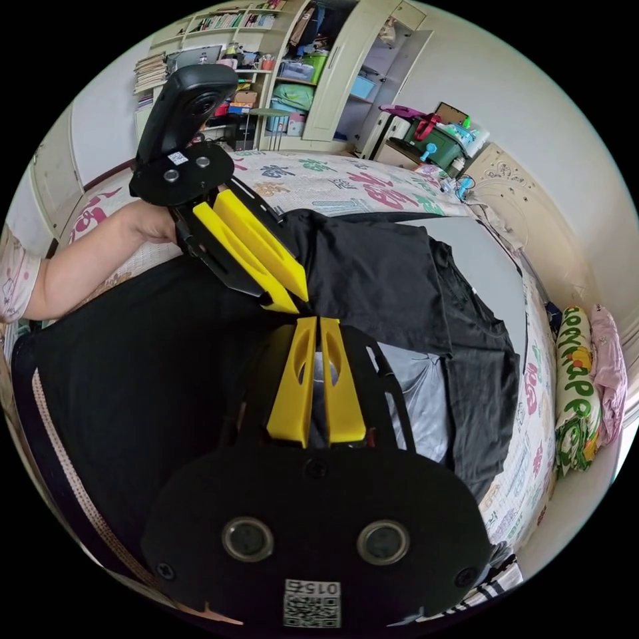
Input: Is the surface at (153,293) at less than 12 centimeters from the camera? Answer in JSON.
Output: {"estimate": false}
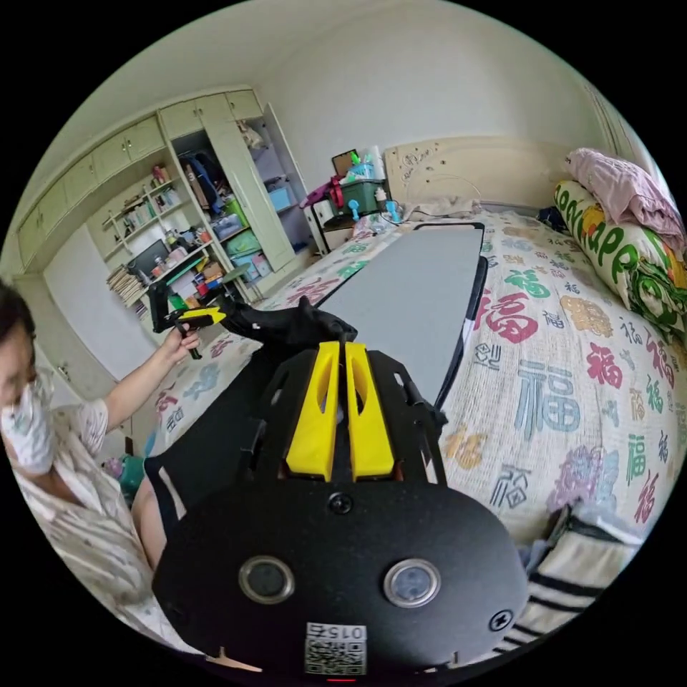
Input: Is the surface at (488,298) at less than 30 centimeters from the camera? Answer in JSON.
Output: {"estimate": false}
